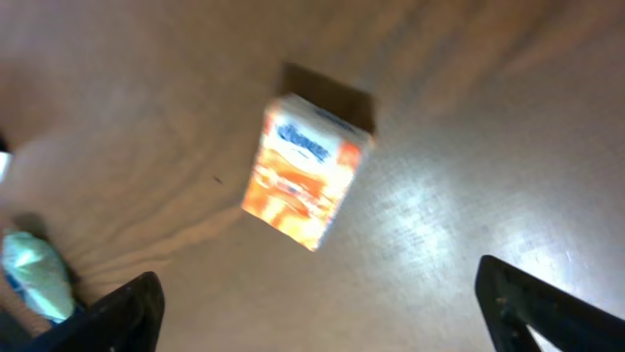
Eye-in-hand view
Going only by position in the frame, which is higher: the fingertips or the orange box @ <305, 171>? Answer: the orange box @ <305, 171>
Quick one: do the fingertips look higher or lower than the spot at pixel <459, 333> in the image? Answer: higher
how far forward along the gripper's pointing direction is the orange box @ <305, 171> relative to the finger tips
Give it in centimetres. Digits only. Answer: 8
